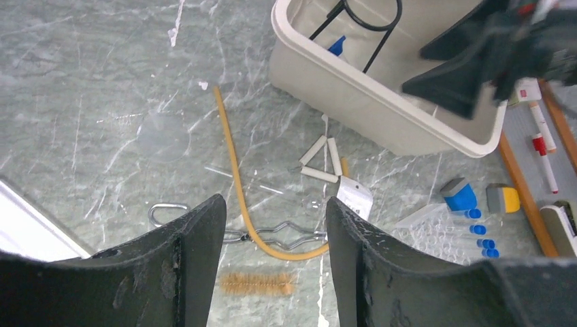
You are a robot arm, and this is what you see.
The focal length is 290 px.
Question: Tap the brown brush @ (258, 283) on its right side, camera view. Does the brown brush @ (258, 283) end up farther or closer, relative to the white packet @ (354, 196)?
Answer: farther

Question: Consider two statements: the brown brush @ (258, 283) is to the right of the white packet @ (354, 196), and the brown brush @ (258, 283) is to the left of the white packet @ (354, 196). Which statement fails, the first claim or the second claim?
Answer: the first claim

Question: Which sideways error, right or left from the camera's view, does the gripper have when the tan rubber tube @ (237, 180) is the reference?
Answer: right

